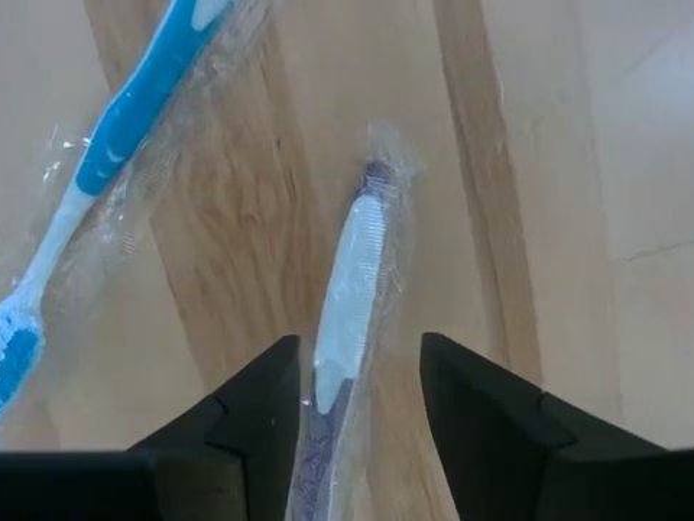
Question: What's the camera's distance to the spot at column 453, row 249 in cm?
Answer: The depth is 14.2 cm.

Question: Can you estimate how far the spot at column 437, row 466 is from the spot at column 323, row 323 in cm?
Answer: Roughly 6.6 cm in a straight line.

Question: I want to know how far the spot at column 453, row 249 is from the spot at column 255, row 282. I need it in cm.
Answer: 5.9 cm

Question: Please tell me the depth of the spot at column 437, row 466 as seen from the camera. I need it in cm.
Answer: 15.4 cm.

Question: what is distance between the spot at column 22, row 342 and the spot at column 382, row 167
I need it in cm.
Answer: The distance is about 10.6 cm.

